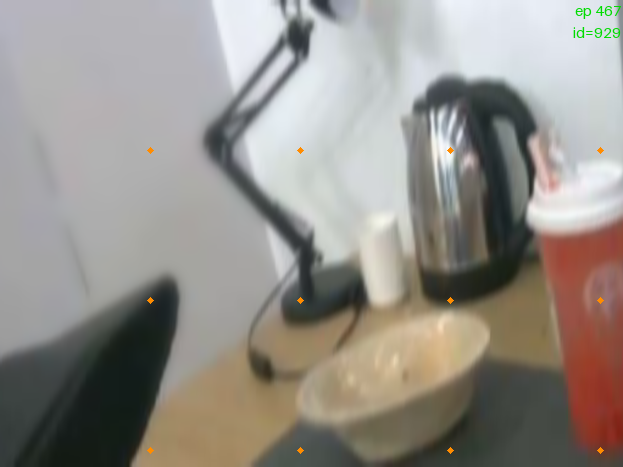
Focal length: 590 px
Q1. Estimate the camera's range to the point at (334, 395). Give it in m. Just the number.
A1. 0.65

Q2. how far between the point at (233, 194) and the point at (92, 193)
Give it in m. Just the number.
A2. 0.30

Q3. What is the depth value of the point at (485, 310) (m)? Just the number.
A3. 0.82

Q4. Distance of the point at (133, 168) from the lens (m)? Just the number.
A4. 1.30

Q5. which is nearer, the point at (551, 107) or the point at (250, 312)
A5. point at (551, 107)

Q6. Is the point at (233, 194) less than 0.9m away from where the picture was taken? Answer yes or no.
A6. no

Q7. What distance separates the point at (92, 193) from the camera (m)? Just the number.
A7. 1.27

